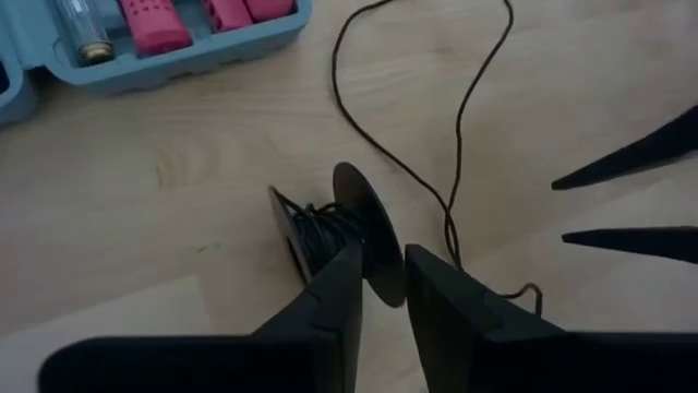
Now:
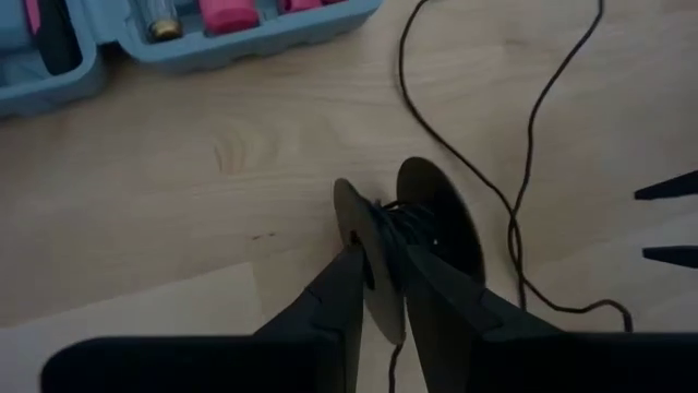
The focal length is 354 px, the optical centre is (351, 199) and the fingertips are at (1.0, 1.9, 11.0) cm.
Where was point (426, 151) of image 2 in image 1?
[363, 156]
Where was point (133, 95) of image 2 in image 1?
[68, 118]
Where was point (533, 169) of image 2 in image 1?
[463, 167]
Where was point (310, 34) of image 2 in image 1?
[243, 51]
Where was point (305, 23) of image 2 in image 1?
[237, 41]
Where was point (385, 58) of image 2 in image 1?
[319, 70]
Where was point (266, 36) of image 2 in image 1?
[199, 55]
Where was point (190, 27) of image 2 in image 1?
[121, 49]
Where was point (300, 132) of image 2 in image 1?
[238, 145]
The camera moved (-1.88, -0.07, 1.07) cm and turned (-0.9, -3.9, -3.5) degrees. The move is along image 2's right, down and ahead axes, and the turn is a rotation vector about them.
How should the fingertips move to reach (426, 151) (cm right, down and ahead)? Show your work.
In image 1: (363, 156)
Lens distortion: small
With the camera's turn undone = (363, 156) rotated by (0.9, 3.9, 3.5) degrees = (390, 152)
Parallax in x = 390 − 426 = -36 px
Pixels from centre = 390 − 351 = 39 px
Depth = (focal length × move right − pixels from centre × move ahead) / parallax = (354 × (-1.88) − 39 × 1.07) / (-36) = (-665.52 − 41.73) / (-36) = -707.25 / (-36) = 19.6 cm
Right of the camera = (x − centre x) × depth / focal length = (426 − 351) × 19.6 / 354 = 4.2 cm
Down from the camera = (y − centre y) × depth / focal length = (151 − 199) × 19.6 / 354 = -2.7 cm
From the fingertips = (right, down, depth) − fingertips = (4.2, -2.7, 19.6) − (1.0, 1.9, 11.0) = (3.2, -4.6, 8.6) cm
Is that point where the fingertips would close? no
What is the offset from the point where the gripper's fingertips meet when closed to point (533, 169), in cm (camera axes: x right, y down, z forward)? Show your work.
In image 1: (463, 167)
Lens distortion: small
With the camera's turn undone = (463, 167) rotated by (0.9, 3.9, 3.5) degrees = (492, 168)
Parallax in x = 492 − 533 = -41 px
Pixels from centre = 492 − 351 = 141 px
Depth = (focal length × move right − pixels from centre × move ahead) / parallax = (354 × (-1.88) − 141 × 1.07) / (-41) = (-665.52 − 150.87) / (-41) = -816.39 / (-41) = 19.9 cm
Right of the camera = (x − centre x) × depth / focal length = (533 − 351) × 19.9 / 354 = 10.2 cm
Down from the camera = (y − centre y) × depth / focal length = (169 − 199) × 19.9 / 354 = -1.7 cm
From the fingertips = (right, down, depth) − fingertips = (10.2, -1.7, 19.9) − (1.0, 1.9, 11.0) = (9.2, -3.6, 8.9) cm
Is that point where the fingertips would close? no
